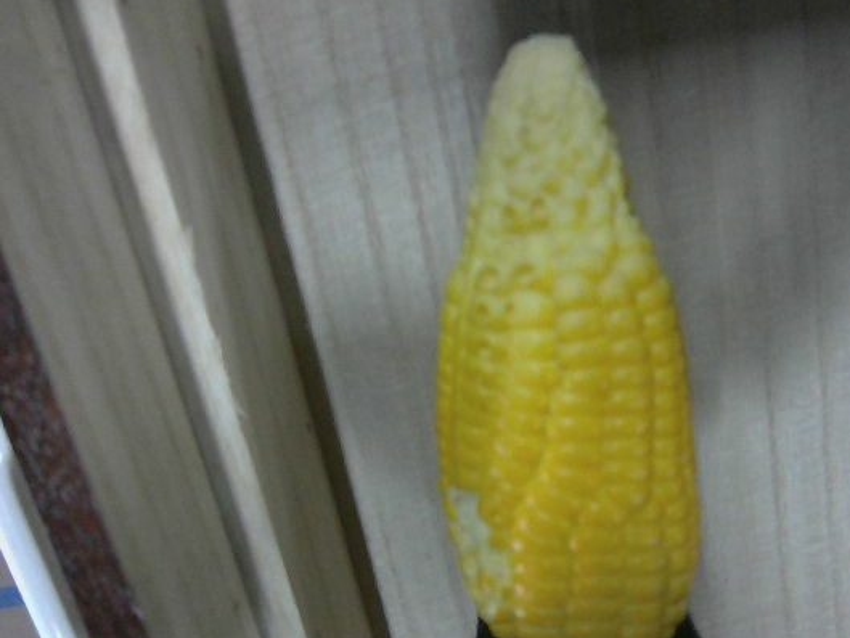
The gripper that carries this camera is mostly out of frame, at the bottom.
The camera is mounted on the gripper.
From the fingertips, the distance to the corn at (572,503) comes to 59 mm.
